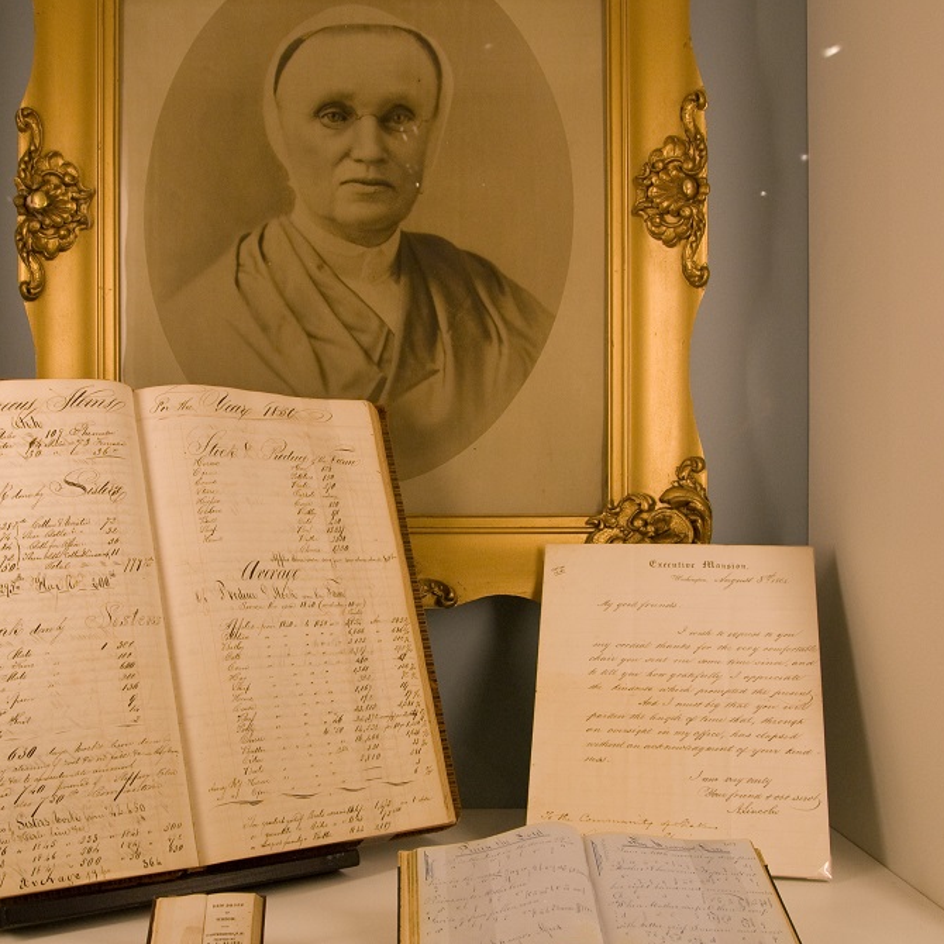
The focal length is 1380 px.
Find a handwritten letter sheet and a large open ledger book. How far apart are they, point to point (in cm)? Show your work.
Handwritten letter sheet: at (684, 698), depth: about 102.9 cm
Large open ledger book: at (107, 634), depth: about 89.5 cm
Offset across the image: about 40.6 cm
Depth offset = 102.9 - 89.5 = 13.4 cm
Straight-line distance = sqrt(offset across the image^2 + depth offset^2) = sqrt(40.6^2 + 13.4^2) = 42.8 cm
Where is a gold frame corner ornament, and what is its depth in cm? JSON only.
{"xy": [44, 205], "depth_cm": 113.5}
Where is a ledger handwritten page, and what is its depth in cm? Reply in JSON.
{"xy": [3, 640], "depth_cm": 87.1}
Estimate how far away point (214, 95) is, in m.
1.14
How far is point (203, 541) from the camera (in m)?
0.95
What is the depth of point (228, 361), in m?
1.14
